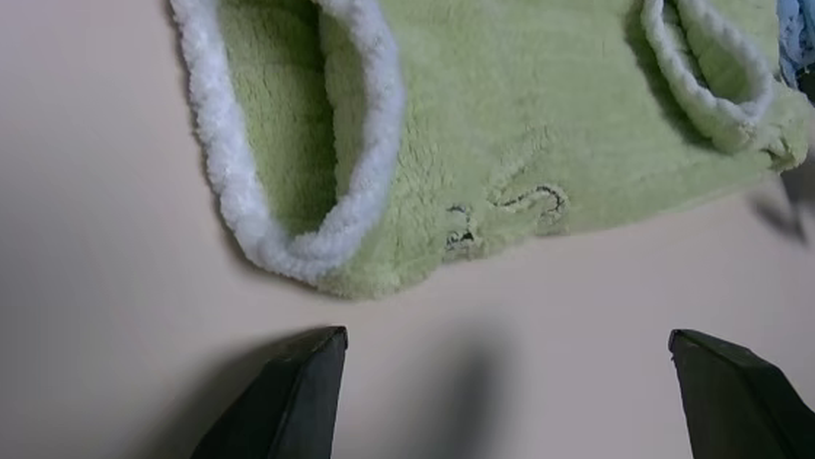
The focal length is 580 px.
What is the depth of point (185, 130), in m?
0.13
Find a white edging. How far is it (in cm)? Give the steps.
Pixel: (694, 6)
Edges: (659, 66), (731, 24)
Span in the image = sqrt((731 - 659)**2 + (66 - 24)**2) = 83 px
True span ~ 3.3 cm
Depth = focal length * true span / span in the image = 580 * 3.3 / 83 = 23.1 cm
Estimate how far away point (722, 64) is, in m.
0.24
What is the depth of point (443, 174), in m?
0.15
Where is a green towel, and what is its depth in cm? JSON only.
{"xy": [591, 99], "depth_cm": 21.6}
